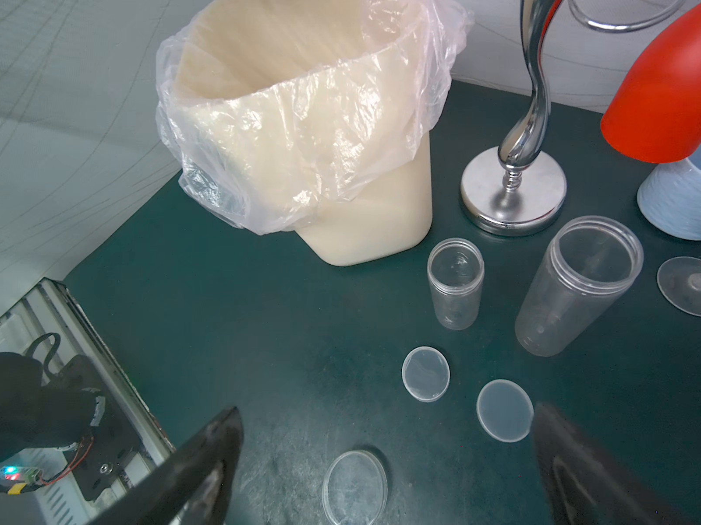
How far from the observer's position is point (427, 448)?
0.312m

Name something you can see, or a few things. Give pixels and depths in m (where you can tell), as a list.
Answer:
- short narrow jar (455,281)
- tall jar (578,287): 0.194 m
- green table (271,317): 0.444 m

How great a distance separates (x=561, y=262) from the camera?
0.197 metres

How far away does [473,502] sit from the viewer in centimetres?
28.0

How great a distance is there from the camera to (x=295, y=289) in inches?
17.91

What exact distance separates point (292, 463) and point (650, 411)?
0.380 metres

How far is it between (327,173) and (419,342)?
230 millimetres

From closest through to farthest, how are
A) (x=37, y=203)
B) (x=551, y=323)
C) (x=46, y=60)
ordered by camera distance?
(x=551, y=323)
(x=46, y=60)
(x=37, y=203)

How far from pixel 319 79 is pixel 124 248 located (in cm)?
57.2

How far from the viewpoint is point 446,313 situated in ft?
1.044

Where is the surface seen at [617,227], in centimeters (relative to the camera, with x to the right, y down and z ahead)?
(19.2, -2.3, 19.0)

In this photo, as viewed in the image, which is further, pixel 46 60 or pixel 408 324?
pixel 46 60

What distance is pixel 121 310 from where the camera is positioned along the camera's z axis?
1.745ft

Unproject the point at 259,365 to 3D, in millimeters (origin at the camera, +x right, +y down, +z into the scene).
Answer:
(-119, 128, 415)

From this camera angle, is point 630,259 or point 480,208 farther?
point 480,208

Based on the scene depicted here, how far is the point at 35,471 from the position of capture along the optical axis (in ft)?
1.407

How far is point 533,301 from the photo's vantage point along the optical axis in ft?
0.857

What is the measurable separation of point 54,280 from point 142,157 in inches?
10.49
